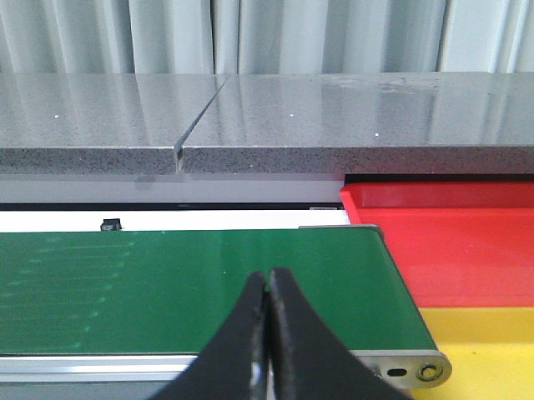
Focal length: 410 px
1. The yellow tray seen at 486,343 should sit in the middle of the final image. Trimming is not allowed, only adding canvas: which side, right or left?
Right.
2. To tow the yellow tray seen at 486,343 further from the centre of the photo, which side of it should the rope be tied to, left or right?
Right.
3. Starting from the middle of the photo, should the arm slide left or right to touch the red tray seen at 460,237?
Right.
